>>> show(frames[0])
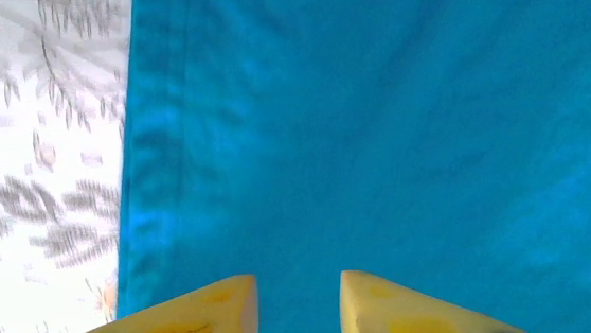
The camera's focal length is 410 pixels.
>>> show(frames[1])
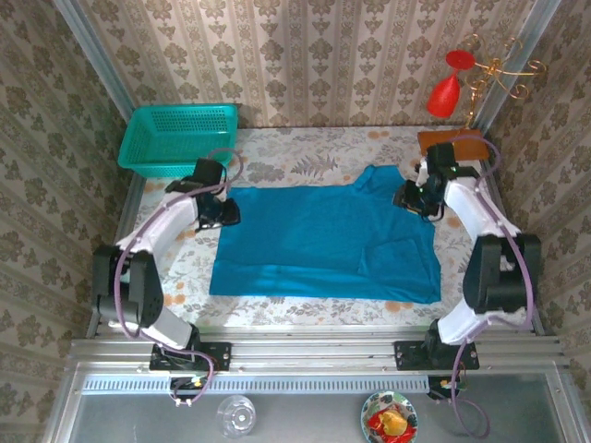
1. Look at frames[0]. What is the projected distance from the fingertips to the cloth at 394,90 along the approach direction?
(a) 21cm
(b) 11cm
(b) 11cm
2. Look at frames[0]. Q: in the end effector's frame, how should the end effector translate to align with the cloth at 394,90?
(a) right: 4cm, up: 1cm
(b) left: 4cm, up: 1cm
(a) right: 4cm, up: 1cm
